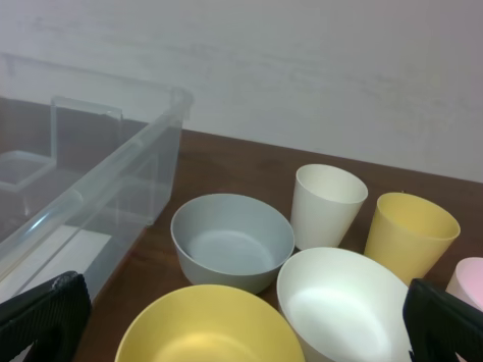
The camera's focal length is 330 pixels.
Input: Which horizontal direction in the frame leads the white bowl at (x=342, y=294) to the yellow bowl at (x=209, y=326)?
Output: left
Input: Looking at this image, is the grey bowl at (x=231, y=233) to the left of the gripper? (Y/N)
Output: Y
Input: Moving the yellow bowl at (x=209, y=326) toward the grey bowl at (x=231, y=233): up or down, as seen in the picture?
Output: up
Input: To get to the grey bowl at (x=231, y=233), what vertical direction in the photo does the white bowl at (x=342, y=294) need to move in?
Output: up
